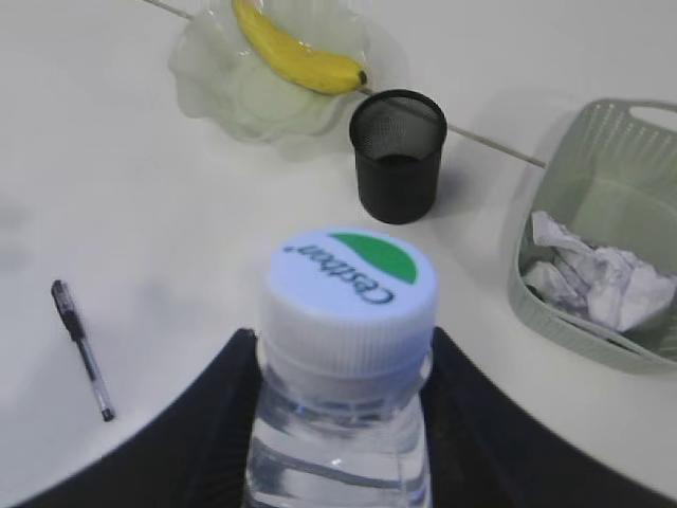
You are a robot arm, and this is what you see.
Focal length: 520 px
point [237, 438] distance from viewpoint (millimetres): 90
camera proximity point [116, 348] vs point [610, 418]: point [610, 418]
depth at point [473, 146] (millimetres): 553
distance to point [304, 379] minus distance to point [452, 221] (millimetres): -417
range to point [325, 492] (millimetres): 106
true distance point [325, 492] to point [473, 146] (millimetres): 492
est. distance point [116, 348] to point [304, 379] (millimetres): 447
